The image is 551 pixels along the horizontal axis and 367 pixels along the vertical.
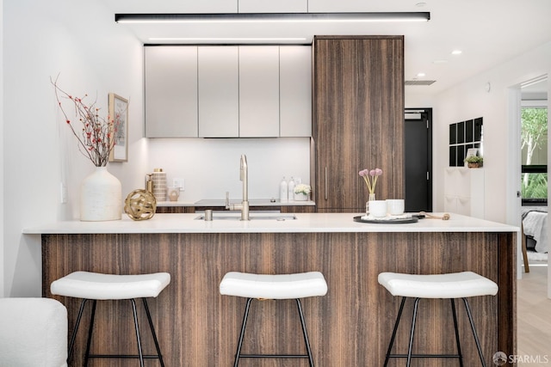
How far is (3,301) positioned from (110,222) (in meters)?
0.98

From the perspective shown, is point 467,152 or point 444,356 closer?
point 444,356

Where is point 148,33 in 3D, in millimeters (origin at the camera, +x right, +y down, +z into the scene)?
(-1164, -1373, 4277)

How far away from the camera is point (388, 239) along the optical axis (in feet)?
8.59

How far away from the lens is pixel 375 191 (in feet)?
14.0

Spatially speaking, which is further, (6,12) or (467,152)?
(467,152)

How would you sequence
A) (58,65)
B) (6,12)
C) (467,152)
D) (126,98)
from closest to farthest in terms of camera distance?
(6,12) → (58,65) → (126,98) → (467,152)

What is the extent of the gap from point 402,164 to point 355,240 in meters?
1.87

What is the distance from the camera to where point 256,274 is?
254 centimetres

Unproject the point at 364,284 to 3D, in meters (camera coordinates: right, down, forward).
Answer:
(0.50, 0.57, 2.61)

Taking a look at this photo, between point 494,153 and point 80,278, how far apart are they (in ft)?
16.0

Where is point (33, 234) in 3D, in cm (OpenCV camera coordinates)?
(-131, 27, 252)

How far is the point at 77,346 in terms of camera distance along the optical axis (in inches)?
102

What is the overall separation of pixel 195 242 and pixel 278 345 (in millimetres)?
736

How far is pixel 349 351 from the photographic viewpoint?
2.60 metres

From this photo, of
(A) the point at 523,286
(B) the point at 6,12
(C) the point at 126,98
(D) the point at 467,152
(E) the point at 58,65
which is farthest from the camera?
(D) the point at 467,152

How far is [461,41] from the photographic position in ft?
14.5

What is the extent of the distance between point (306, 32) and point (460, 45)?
153cm

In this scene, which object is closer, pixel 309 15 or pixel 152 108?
pixel 309 15

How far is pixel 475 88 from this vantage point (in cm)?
598

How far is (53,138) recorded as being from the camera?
2740 mm

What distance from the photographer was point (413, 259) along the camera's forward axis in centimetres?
261

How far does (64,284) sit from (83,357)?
0.62m
